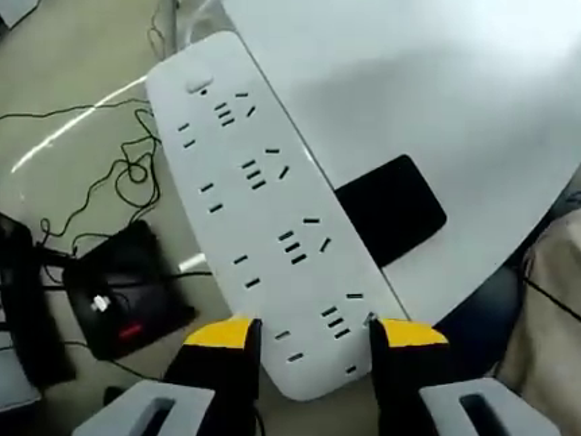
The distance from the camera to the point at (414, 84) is 17.4 cm.
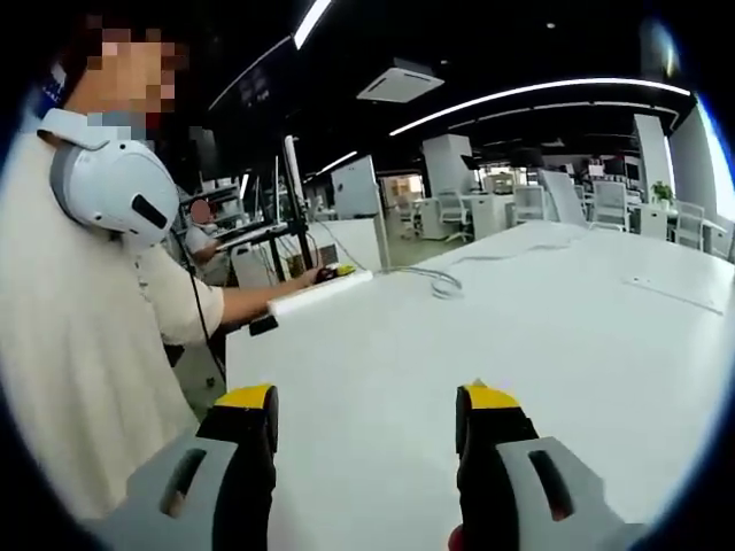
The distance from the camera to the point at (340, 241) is 195.0 cm.
